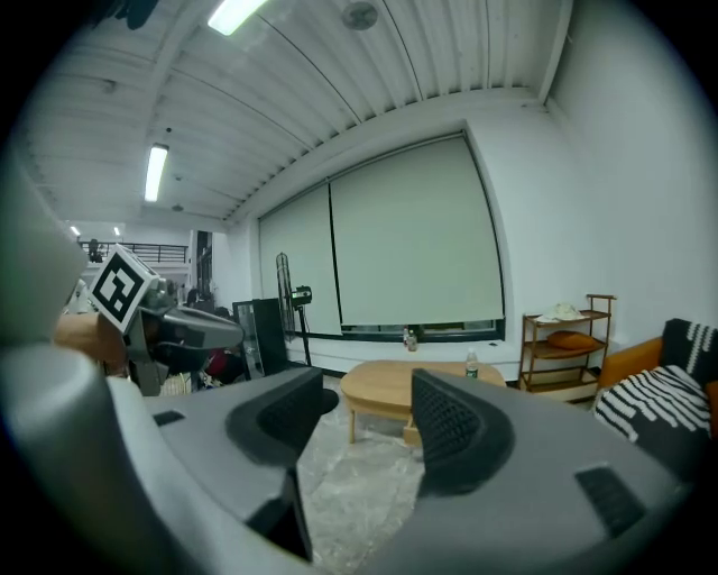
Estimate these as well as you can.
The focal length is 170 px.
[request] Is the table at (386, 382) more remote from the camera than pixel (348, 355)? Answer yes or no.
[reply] no
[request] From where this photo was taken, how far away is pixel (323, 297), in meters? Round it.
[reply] 2.20 meters
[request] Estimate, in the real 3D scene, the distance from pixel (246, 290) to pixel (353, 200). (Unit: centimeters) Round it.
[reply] 248 centimeters
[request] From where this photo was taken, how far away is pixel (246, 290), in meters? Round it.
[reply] 2.77 meters
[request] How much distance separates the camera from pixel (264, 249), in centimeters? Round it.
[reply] 278 centimeters
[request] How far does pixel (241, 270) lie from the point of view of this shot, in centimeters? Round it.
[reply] 284 centimeters
